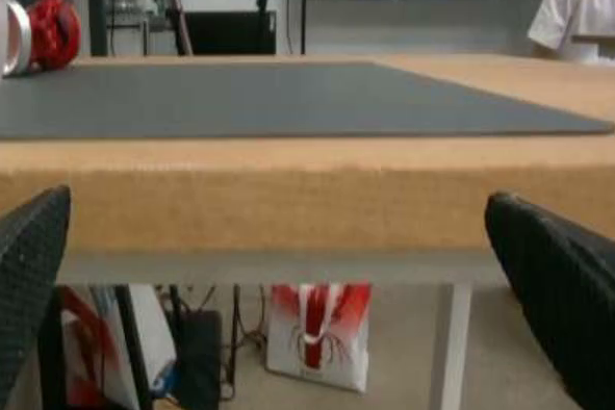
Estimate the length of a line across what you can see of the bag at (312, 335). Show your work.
Actual size ~ 28.6 cm
Edges: (268, 334), (366, 338)
Size in the image = sqrt((366 - 268)**2 + (338 - 334)**2) = 98 px
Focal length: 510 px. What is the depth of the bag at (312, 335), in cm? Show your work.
Distance from the camera = focal length * actual size / size in the image = 510 * 28.6 / 98 = 148.8 cm
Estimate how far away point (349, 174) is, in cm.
15.8
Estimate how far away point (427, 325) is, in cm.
181.3
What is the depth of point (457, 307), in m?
0.80
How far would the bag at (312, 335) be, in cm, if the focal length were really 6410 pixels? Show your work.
Distance from the camera = focal length * actual size / size in the image = 6410 * 28.6 / 98 = 1870.7 cm
